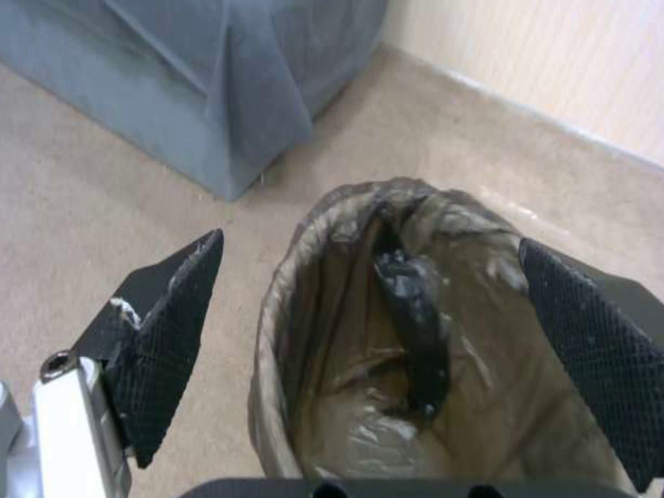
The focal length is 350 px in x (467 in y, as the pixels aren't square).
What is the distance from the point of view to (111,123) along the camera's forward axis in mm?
707

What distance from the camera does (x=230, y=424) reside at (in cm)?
44.3

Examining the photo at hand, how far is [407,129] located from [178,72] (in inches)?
22.01

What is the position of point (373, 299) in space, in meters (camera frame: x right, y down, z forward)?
(0.042, 0.039, 0.366)

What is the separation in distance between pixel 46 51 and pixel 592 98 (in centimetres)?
131.3

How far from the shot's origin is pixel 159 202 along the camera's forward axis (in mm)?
637

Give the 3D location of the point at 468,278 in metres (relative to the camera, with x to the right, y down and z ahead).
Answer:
(0.127, 0.021, 0.331)

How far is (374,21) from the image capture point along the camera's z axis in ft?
2.79

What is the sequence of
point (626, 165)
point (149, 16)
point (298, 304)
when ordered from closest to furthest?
point (298, 304) → point (149, 16) → point (626, 165)

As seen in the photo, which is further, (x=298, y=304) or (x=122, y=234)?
(x=122, y=234)

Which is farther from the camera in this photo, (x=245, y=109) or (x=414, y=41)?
(x=414, y=41)

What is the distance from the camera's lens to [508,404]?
330 mm

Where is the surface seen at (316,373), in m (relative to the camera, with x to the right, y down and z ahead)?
(-0.017, 0.104, 0.390)

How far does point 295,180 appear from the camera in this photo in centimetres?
72.5

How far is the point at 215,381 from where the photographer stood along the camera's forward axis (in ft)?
1.55

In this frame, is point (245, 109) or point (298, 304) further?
point (245, 109)

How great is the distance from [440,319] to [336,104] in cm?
66.0

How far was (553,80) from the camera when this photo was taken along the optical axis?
999 millimetres

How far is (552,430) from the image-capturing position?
28.4cm

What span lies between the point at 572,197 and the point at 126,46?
3.147ft

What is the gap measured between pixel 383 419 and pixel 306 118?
1.137 feet

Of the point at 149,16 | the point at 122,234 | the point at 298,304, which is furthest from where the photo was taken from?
the point at 122,234

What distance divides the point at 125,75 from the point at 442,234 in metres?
0.58
